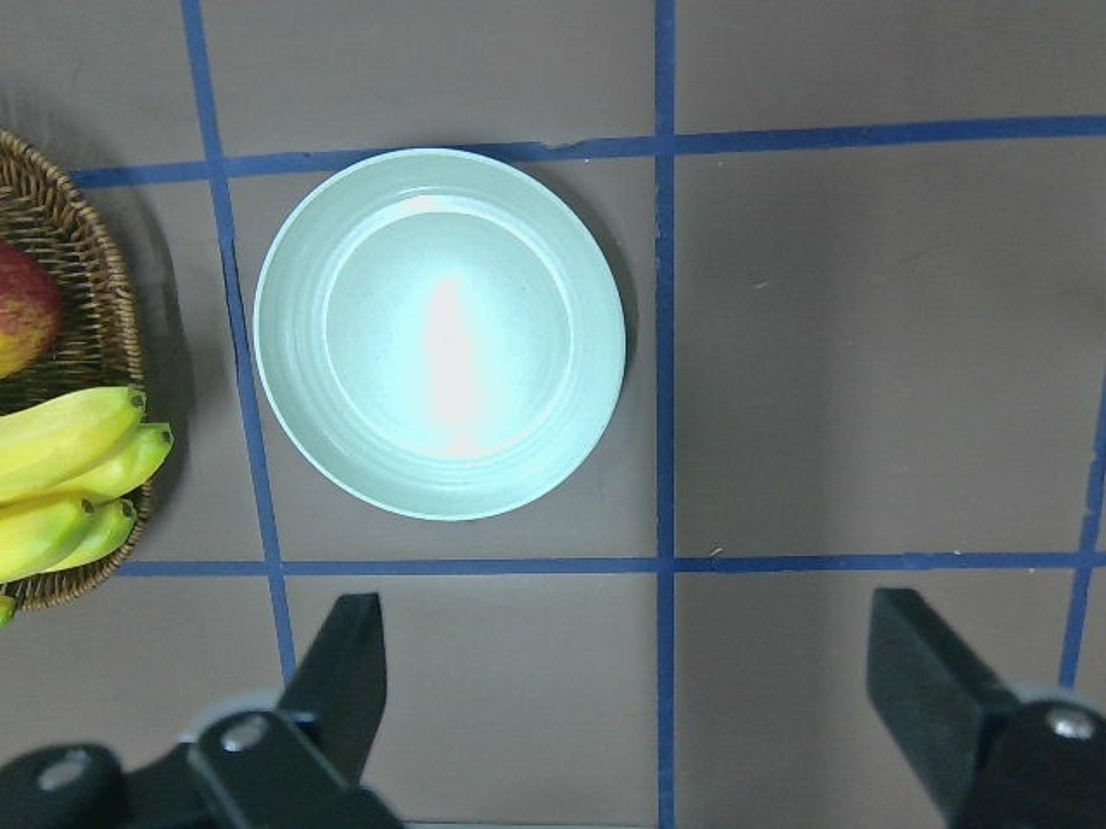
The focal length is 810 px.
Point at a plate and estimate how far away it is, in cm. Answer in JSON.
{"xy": [439, 329], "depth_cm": 44.1}
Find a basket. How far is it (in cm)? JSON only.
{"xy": [47, 220], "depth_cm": 43.7}
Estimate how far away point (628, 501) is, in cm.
46.7
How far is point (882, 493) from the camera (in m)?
0.456
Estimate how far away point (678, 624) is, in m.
0.487
